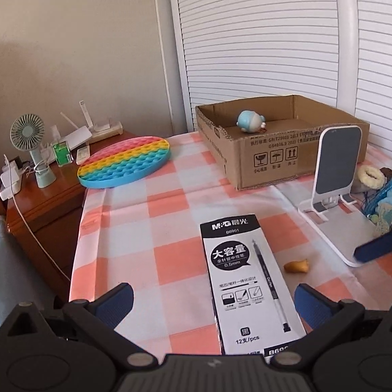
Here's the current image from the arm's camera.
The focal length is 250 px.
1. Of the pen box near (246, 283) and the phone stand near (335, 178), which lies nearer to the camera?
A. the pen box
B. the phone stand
A
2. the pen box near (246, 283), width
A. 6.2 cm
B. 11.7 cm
A
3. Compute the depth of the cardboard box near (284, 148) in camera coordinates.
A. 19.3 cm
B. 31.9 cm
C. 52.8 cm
B
